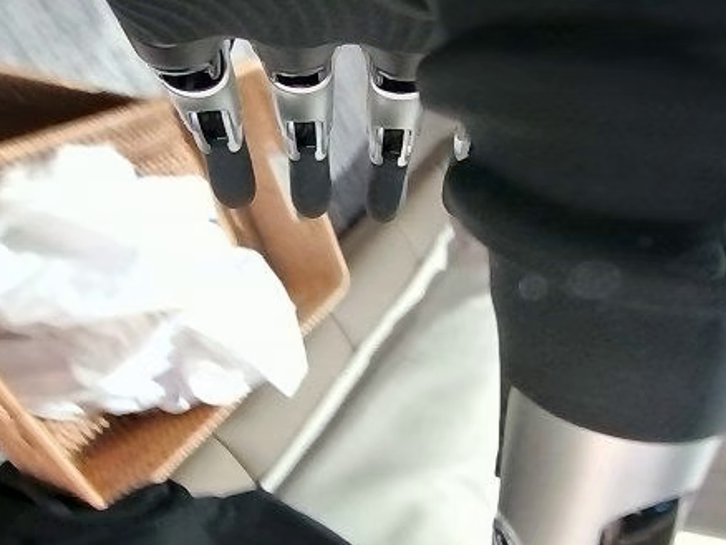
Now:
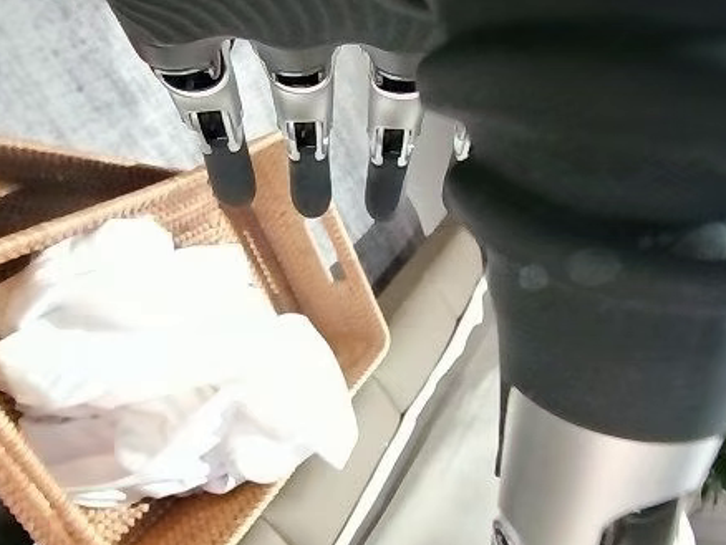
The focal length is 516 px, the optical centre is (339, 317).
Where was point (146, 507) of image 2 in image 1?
[106, 423]
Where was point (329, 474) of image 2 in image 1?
[277, 400]
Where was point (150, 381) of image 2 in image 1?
[102, 305]
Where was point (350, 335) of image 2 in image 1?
[309, 272]
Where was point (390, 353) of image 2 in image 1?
[348, 292]
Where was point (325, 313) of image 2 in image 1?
[286, 251]
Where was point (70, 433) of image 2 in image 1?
[27, 349]
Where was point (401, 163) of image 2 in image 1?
on the gripper
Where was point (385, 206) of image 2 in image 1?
on the gripper
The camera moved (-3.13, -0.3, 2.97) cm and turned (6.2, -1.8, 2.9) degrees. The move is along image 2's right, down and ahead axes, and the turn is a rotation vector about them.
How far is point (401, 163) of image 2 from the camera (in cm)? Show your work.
Match in image 1: it moves with the camera, so can't triangulate
Depth ~ 15.9 cm
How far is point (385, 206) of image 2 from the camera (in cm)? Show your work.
Match in image 1: it moves with the camera, so can't triangulate
Depth ~ 18.3 cm
